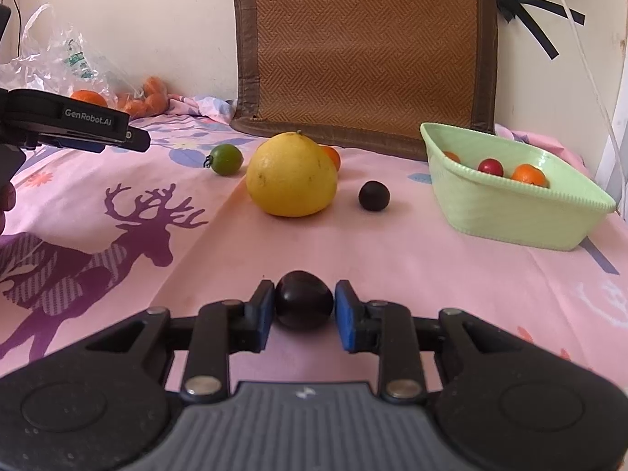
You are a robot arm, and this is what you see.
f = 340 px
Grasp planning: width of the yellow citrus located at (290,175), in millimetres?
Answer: 63 mm
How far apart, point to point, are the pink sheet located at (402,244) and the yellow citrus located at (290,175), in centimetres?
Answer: 9 cm
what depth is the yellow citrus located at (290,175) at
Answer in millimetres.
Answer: 216 mm
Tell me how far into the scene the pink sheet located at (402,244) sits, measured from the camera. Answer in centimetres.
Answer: 22 cm
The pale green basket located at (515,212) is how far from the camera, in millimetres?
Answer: 211 mm
